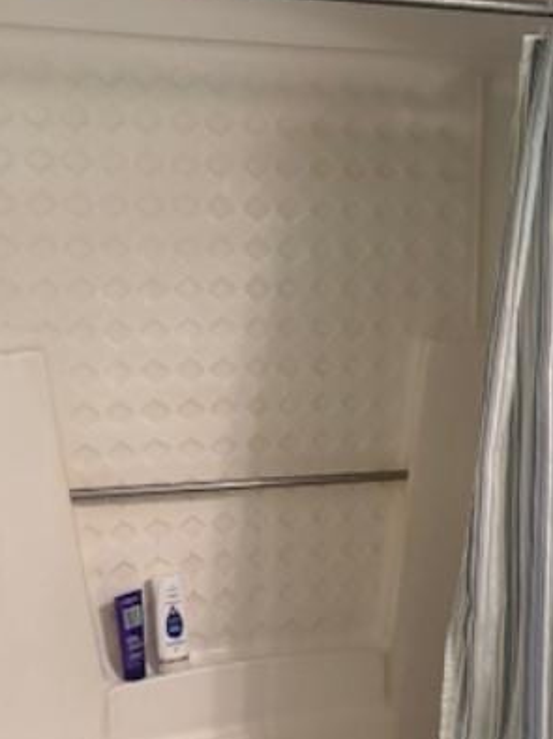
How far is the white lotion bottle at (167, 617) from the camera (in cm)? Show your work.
Endpoints: (163, 576), (172, 667)
Physical size ≈ 21.9 cm
Size in the image = √((172 - 163)² + (667 - 576)²) = 91 px
Focal length ≈ 1180 px
Depth = focal length × physical size / size in the image = 1180 × 21.9 / 91 = 284.0 cm
